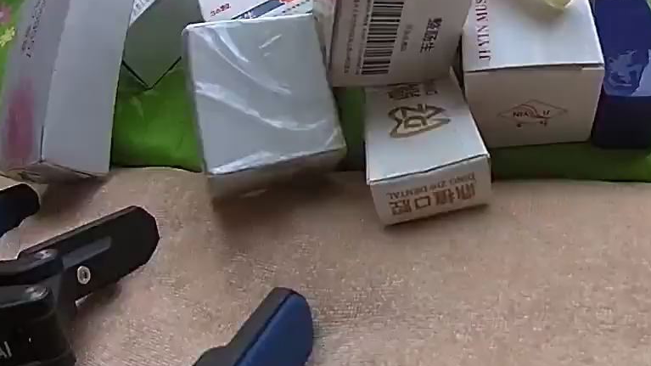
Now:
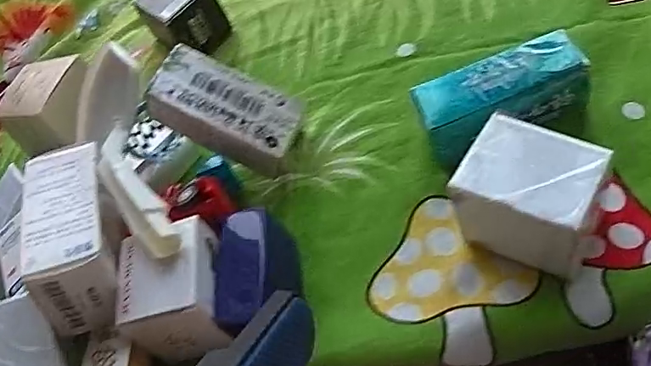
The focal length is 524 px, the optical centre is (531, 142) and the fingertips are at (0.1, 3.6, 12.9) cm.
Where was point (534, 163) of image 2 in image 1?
out of view
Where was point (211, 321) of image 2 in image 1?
[597, 93]
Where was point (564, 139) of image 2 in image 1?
out of view
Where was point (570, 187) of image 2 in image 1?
out of view
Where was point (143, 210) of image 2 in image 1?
out of view
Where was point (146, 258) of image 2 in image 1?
[512, 6]
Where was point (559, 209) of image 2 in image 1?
out of view
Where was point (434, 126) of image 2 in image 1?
out of view
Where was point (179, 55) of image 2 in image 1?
out of view
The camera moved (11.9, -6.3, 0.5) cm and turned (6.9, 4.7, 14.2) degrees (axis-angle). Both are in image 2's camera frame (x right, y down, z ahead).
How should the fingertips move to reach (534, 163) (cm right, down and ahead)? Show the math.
Same point in image 1: out of view, so can't triangulate
Depth ≈ 16.8 cm
Right of the camera = (x − centre x) × depth / focal length = (534 − 531) × 16.8 / 524 = 0.1 cm
Down from the camera = (y − centre y) × depth / focal length = (163 − 142) × 16.8 / 524 = 0.7 cm
Offset = (right, down, depth) − fingertips = (0.1, 0.7, 16.8) − (0.1, 3.6, 12.9) = (0.0, -2.9, 3.9) cm
Between the fingers? no
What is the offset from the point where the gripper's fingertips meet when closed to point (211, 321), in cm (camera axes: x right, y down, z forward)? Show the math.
Same point in image 1: (597, 93)
Lens distortion: too large to triangulate
Depth ≈ 15.2 cm
Right of the camera ≈ -11.3 cm
Down from the camera ≈ 6.3 cm
Offset = (right, down, depth) − fingertips = (-11.3, 6.3, 15.2) − (0.1, 3.6, 12.9) = (-11.4, 2.7, 2.3) cm
Between the fingers? no
